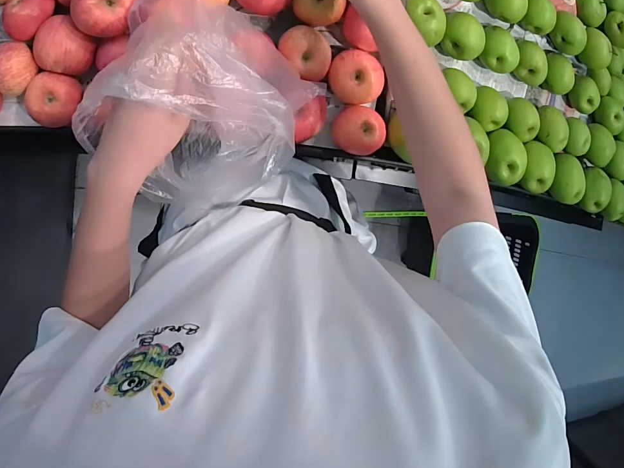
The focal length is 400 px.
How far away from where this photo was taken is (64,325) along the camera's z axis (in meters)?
0.318

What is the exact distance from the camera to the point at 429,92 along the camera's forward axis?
37.6cm

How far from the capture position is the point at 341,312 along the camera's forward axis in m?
0.312

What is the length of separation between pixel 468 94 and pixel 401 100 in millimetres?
223

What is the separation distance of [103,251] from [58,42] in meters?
0.295

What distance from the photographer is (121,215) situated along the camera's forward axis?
33.1 cm

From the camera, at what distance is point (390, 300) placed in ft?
1.078

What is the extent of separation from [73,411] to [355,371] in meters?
0.187

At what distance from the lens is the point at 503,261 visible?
0.335m

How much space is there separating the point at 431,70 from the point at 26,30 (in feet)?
1.685

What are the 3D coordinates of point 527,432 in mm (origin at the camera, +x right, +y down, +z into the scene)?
(151, 124, 210)

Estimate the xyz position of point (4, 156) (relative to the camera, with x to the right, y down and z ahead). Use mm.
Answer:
(-765, -208, 771)

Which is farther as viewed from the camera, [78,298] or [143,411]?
[78,298]

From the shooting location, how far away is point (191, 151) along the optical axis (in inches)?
17.04

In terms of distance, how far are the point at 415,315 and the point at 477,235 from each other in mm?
98

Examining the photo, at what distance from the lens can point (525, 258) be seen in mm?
1415

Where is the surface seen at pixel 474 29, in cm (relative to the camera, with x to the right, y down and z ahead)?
(26.8, -30.1, 51.5)

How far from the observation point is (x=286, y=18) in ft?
1.696

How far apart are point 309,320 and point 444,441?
0.137 m
